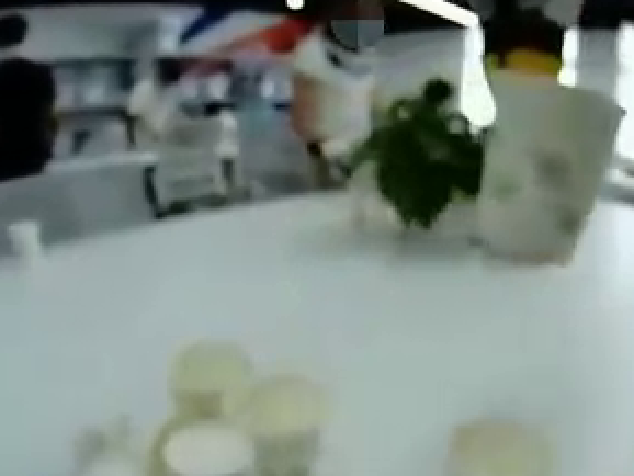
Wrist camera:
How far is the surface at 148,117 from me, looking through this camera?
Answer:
3.98 m
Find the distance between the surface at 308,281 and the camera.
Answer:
0.76 m
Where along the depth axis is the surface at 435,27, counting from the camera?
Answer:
6.12 m
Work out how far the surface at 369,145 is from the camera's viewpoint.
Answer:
0.96 m
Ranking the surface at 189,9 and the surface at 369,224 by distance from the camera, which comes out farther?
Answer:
the surface at 189,9
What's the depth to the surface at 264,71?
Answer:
5.58 m
